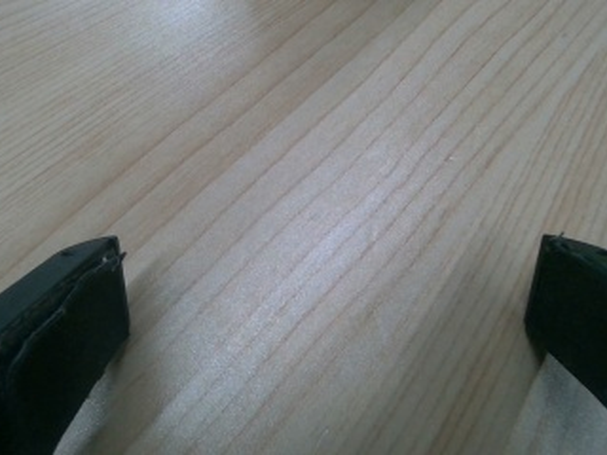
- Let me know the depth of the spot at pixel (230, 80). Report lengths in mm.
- 133 mm.
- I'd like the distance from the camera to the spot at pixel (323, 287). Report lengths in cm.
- 10.3 cm.
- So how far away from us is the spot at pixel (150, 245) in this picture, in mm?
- 107 mm.
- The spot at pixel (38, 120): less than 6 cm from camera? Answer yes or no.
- No.
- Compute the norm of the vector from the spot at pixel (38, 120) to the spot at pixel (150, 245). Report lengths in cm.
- 5.9 cm.
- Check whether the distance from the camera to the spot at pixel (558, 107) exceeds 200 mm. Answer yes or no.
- No.
